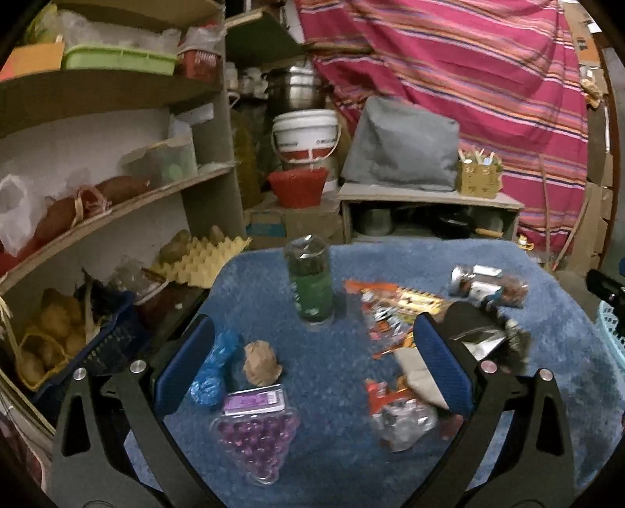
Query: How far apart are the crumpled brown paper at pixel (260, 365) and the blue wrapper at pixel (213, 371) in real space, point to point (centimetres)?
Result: 5.6 centimetres
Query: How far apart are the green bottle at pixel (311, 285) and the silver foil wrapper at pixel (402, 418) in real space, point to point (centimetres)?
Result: 19.3 centimetres
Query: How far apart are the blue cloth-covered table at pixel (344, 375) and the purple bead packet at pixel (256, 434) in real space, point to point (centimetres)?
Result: 12.6 centimetres
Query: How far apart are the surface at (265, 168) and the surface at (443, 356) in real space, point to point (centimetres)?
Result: 111.9 centimetres
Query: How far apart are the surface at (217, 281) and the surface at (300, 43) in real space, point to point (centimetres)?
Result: 117.9 centimetres
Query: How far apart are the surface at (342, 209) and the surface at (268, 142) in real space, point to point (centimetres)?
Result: 50.2 centimetres
